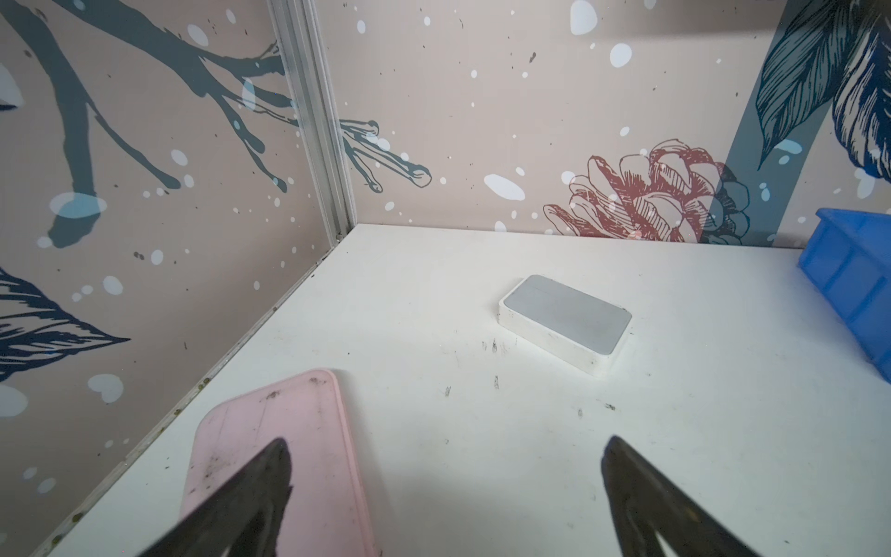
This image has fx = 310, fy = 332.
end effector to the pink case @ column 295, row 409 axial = 8 centimetres.
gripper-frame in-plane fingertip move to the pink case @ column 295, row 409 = 10 centimetres left and 8 centimetres down.
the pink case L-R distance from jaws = 10 centimetres left.
